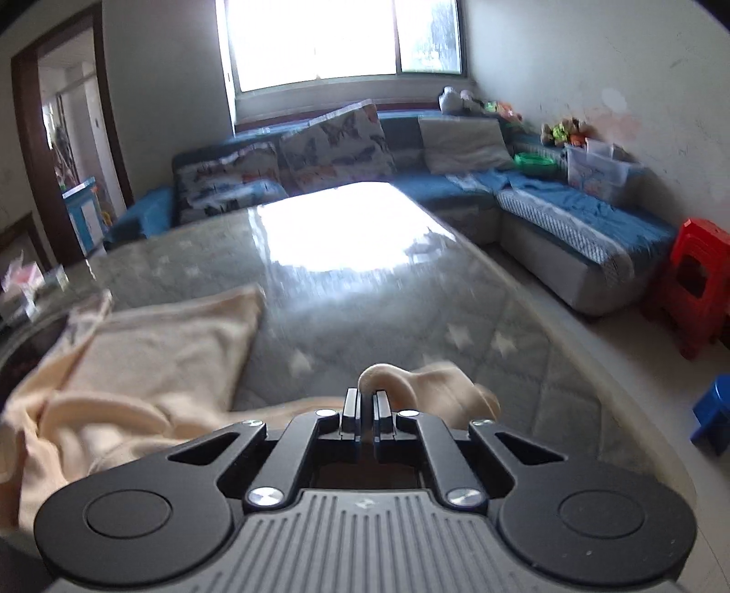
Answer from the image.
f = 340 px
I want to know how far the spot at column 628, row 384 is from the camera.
approx. 97.1 cm
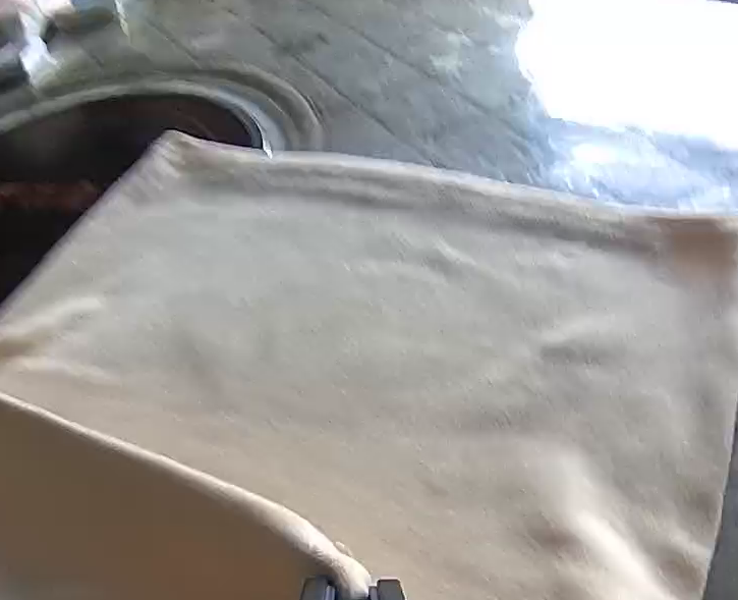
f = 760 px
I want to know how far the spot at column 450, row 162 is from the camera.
approx. 36.0 cm
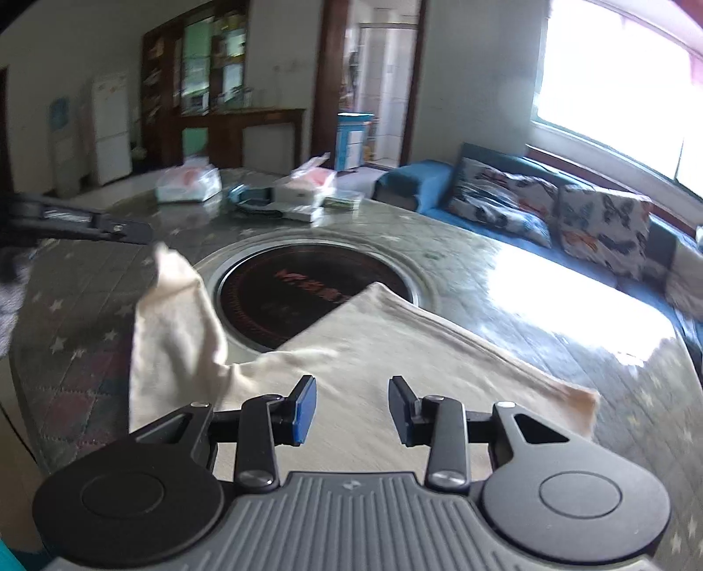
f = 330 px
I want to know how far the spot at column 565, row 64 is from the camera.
approx. 167.9 cm
